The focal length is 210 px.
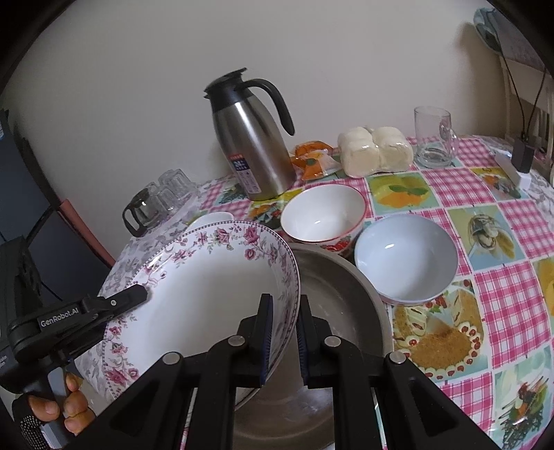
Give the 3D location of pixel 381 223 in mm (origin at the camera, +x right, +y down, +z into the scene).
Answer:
(117, -24, 227)

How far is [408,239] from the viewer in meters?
0.224

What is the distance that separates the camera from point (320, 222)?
32.2 cm

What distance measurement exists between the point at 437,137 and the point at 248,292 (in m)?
0.418

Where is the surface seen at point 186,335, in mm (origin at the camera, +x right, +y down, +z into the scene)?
(-82, 80, 161)

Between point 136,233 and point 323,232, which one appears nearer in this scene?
point 323,232

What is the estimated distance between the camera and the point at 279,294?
14.7 cm

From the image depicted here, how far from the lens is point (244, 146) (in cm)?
36.7

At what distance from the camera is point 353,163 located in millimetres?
358

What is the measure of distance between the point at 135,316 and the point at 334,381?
189mm

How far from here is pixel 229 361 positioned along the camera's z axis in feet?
0.213

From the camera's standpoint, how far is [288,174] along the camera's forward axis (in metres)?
0.436

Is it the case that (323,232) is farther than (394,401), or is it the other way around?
(323,232)

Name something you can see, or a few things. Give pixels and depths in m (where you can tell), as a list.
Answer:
- steel thermos jug [252, 138]: 0.362 m
- checked tablecloth [501, 294]
- steel pan [339, 297]: 0.198 m
- red-patterned bowl [321, 215]: 0.318 m
- glass mug [432, 135]
- pale blue bowl [405, 256]: 0.224 m

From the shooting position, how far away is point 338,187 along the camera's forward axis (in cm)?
28.9

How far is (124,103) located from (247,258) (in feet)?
2.568

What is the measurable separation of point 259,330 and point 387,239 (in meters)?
0.202

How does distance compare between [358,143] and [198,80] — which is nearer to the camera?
[358,143]
